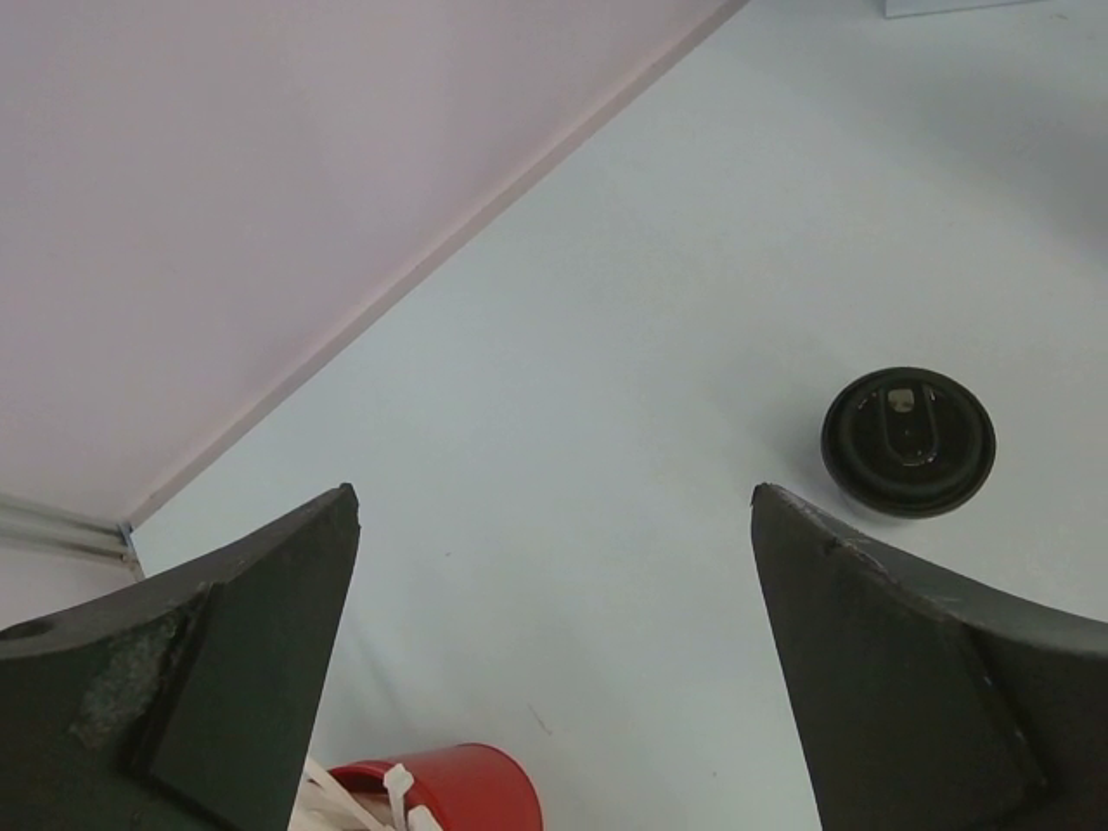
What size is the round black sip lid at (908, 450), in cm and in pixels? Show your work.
Actual size ≈ 8.8 cm
Opposite edges: (908, 367), (908, 516)
Apparent size = 516 − 367 = 149 px
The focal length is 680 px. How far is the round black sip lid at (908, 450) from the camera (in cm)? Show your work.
Depth = focal length × actual size ÷ apparent size = 680 × 8.8 ÷ 149 = 40.2 cm
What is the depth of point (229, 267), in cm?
55.9
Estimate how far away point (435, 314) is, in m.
0.638
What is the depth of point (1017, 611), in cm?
7.9
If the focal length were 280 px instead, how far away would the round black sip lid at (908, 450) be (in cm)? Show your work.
Depth = focal length × actual size ÷ apparent size = 280 × 8.8 ÷ 149 = 16.5 cm
